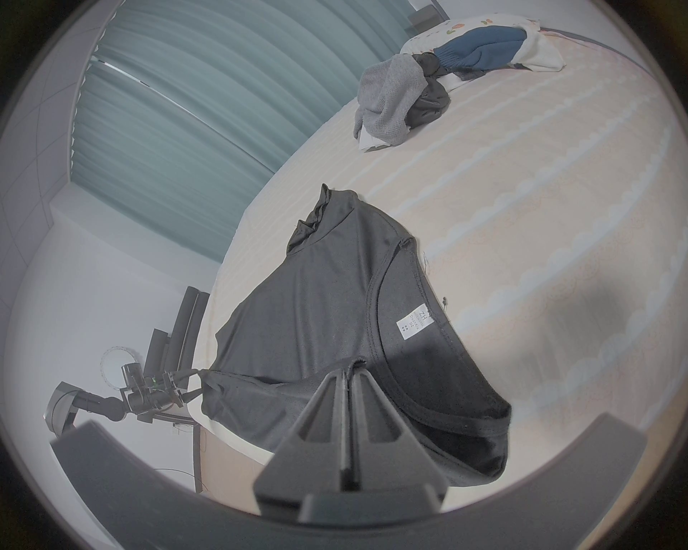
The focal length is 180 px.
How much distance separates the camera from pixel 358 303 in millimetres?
205

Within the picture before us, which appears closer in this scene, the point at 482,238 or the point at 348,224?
the point at 482,238

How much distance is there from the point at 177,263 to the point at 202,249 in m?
0.378

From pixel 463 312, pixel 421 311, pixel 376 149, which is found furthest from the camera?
pixel 376 149

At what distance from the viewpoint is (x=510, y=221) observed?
128 millimetres

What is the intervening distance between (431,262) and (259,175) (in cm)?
174.3

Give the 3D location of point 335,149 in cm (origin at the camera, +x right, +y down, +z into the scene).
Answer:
(-2.4, -38.9, 50.8)

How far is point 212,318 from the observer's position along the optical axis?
2.255 feet

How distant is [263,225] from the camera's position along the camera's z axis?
66.8cm

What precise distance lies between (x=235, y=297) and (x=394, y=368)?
55.8 cm

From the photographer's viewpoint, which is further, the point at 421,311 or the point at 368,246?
the point at 368,246

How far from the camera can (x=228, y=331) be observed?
0.432 meters

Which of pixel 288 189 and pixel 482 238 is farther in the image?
pixel 288 189

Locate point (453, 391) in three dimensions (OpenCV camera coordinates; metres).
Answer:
(0.080, 0.085, 0.110)

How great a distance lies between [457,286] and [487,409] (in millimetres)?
99

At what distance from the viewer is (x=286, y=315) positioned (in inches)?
11.45

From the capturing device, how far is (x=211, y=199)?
1548 mm

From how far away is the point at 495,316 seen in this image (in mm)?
115

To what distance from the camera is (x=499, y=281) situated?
0.397 feet

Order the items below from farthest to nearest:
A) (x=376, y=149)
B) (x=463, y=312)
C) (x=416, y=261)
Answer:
(x=376, y=149) → (x=416, y=261) → (x=463, y=312)

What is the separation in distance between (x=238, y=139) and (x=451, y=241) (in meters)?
1.723

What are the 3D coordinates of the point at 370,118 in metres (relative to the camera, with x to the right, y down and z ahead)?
(0.051, -0.292, 0.280)

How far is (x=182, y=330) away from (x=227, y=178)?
5.627 ft
